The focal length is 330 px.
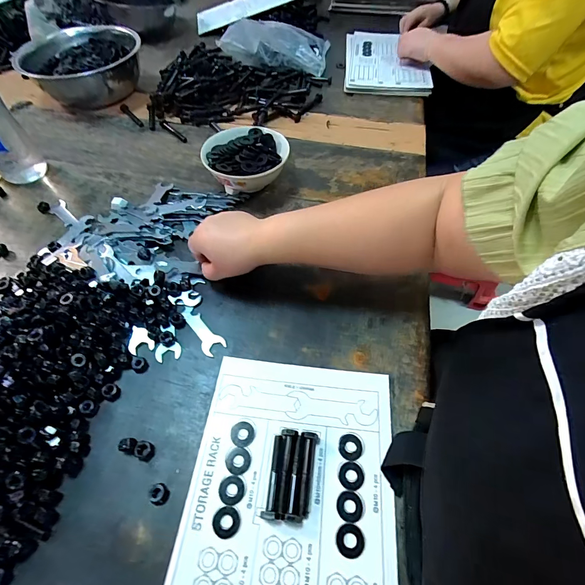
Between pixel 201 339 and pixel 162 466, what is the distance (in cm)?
14.2

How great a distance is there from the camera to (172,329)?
41.2 cm

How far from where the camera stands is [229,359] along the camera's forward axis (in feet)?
1.259

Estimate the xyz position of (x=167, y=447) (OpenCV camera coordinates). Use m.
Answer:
(-0.129, 0.158, 0.337)

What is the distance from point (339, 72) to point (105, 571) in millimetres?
1014

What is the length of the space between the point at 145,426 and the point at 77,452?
6.3 centimetres

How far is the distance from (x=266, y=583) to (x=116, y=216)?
51.1 cm

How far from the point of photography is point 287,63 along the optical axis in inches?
32.56

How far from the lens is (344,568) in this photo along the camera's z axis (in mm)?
279

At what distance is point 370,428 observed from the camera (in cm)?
34.1

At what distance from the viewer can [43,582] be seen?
0.279m

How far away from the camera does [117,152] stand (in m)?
0.629

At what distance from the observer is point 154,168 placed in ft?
1.968

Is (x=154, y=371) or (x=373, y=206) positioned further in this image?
(x=154, y=371)

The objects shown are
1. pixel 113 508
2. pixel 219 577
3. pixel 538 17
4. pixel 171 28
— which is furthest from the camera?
pixel 171 28

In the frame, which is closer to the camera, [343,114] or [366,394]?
[366,394]

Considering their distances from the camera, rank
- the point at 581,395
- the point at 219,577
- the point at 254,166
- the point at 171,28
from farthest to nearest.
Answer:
the point at 171,28 > the point at 254,166 > the point at 219,577 > the point at 581,395

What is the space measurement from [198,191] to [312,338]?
0.331 meters

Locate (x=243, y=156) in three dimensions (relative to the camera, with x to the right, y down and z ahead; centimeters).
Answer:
(-7.8, -21.6, 52.4)

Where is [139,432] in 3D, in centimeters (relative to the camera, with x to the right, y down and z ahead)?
(-16.1, 14.7, 34.6)

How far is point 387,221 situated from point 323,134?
41.8 cm

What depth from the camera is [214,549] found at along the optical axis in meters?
0.287

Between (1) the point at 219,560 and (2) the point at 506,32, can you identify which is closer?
(1) the point at 219,560
